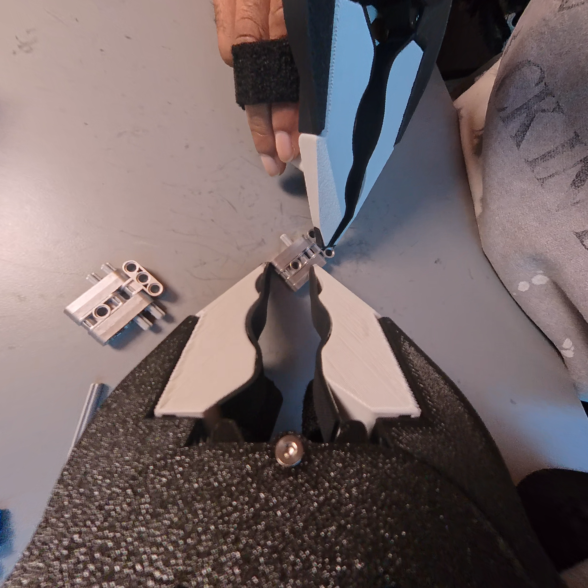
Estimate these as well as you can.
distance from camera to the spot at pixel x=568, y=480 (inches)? Maybe 7.0in.
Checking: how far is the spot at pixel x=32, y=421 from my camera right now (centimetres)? Its depth is about 11.2cm.
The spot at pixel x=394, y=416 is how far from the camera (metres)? 0.063m.
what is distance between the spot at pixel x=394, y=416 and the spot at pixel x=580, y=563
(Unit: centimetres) Roughly 21.9cm in a straight line.
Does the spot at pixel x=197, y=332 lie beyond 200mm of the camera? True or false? False.
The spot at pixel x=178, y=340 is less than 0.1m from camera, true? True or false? True.
